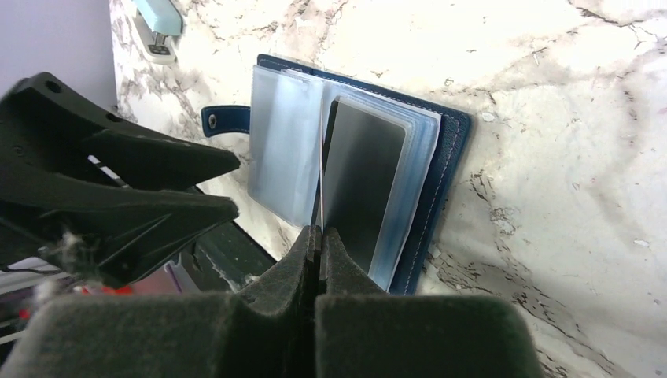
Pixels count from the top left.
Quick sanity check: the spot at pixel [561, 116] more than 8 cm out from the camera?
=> yes
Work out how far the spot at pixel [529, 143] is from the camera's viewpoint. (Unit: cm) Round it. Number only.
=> 13
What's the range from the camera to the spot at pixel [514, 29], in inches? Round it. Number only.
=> 5
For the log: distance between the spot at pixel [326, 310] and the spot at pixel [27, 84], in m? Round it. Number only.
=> 0.24
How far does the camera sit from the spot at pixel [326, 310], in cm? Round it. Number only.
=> 3
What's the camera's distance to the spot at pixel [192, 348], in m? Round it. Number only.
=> 0.03
